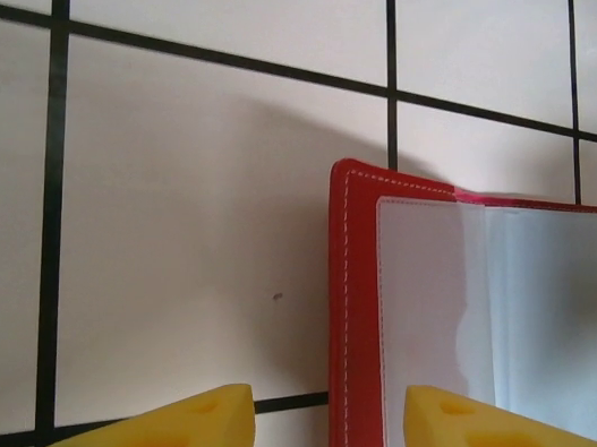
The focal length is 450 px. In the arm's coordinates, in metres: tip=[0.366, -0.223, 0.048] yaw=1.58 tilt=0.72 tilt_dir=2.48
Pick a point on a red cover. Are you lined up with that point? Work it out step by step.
Red cover: pixel (346, 393)
Where the gripper would land if lowered straight down: (262, 371)
Error right in the picture ≈ 0.013 m
Error up in the picture ≈ -0.002 m
Picture right, in the arm's axes = (cos(yaw), sin(yaw)) = (cos(1.58), sin(1.58)) = (-0.009, 1.000)
Picture up, in the arm's axes = (-sin(yaw), cos(yaw)) = (-1.000, -0.009)
Move = error right · picture right + error up · picture up = 0.013 · (-0.009, 1.000) + (-0.002) · (-1.000, -0.009) = (0.002, 0.013) m
New position = tip + move = (0.366, -0.223) + (0.002, 0.013) = (0.368, -0.210) m
Distance to move = √(0.002² + 0.013²) = 0.013 m
Lined up (within 0.02 m)? 0.013 < 0.02, so yes
